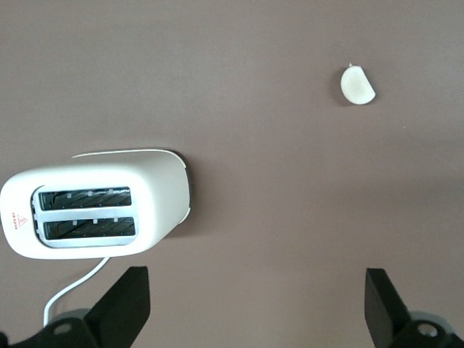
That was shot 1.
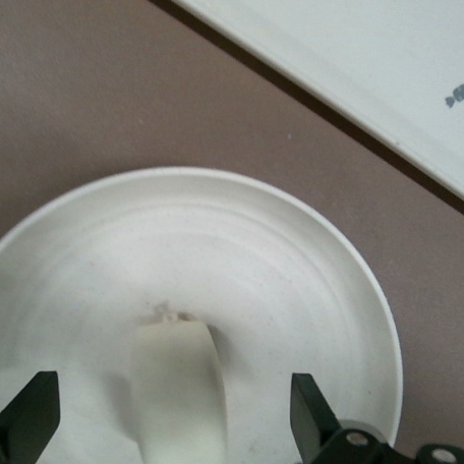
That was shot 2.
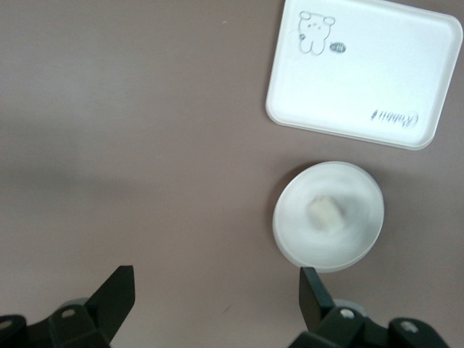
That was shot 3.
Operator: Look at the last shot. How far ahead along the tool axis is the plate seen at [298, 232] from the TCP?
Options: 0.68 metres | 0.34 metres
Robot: 0.34 metres
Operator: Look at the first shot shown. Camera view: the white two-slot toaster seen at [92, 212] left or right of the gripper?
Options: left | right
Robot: left
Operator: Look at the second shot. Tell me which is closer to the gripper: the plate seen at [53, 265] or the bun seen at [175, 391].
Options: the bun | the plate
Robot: the bun
